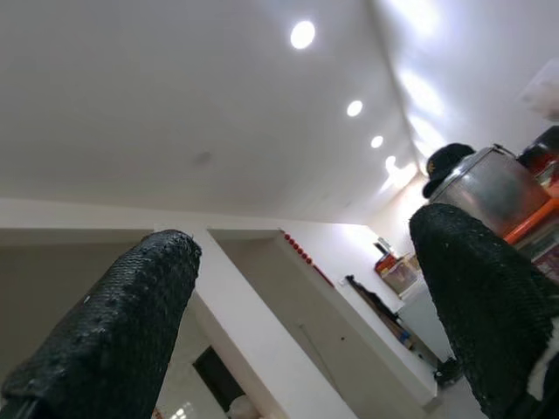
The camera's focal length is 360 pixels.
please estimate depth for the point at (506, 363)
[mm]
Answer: 65 mm from the camera.
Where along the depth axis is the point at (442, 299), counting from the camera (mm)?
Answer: 84 mm from the camera.
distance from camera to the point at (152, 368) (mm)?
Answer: Somewhere near 70 mm.
